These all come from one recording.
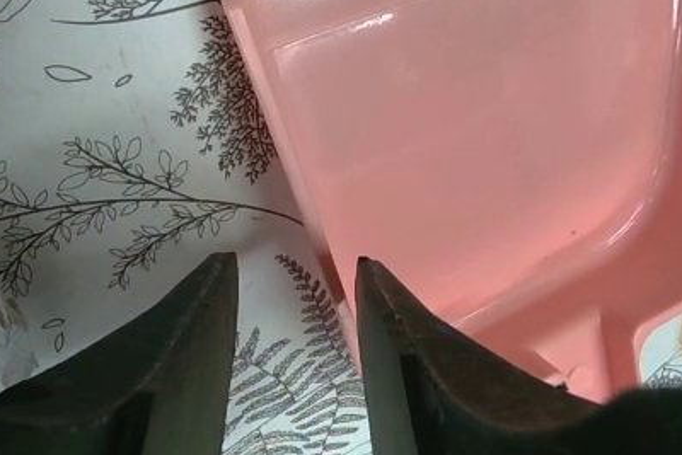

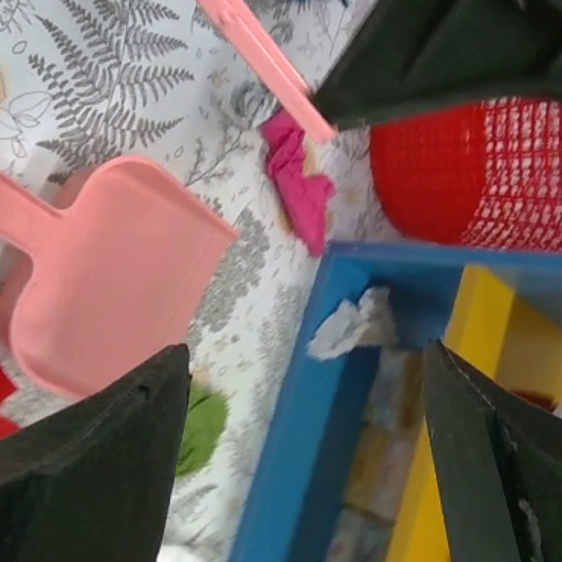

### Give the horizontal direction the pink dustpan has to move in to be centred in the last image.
right

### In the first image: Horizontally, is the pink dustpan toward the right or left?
right

